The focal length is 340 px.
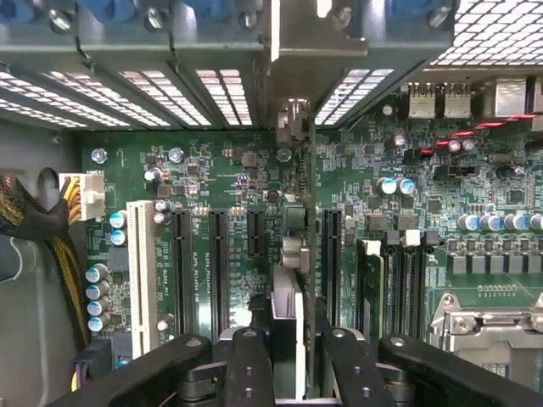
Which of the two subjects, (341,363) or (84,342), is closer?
(341,363)

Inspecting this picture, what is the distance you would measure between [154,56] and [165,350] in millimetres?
79

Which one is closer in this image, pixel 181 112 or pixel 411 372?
pixel 411 372

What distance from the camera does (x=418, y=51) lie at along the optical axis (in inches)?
2.95

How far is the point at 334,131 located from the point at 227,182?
64mm

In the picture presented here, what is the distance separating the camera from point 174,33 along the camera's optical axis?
7.2 cm

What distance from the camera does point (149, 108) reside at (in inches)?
5.10

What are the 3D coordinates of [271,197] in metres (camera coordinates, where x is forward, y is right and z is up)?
(0.182, 0.001, 0.006)

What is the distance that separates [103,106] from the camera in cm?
12.5

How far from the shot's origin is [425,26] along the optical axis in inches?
2.82

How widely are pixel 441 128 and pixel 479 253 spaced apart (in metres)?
0.073

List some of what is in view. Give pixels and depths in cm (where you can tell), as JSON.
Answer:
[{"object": "gpu", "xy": [290, 271]}, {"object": "motherboard", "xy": [229, 170], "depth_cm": 18.2}]

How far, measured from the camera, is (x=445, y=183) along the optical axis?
0.183m

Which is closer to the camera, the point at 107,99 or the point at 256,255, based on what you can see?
the point at 107,99

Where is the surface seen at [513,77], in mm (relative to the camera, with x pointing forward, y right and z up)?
(151, 112, 60)

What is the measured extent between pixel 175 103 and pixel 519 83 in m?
0.154

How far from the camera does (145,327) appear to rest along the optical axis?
0.573 feet

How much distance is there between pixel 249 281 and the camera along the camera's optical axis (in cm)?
18.5
